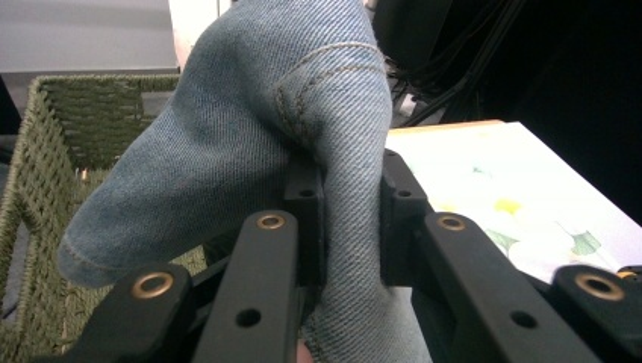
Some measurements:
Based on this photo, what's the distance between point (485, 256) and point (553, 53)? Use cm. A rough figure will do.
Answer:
The distance is about 163 centimetres.
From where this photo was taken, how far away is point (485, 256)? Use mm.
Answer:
I'd say 65 millimetres.
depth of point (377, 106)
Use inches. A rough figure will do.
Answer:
Estimated at 4 inches.
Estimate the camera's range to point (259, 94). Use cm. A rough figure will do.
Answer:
Roughly 10 centimetres from the viewpoint.
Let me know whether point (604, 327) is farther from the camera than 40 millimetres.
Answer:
Yes
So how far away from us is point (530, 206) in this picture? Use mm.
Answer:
517 millimetres or so.
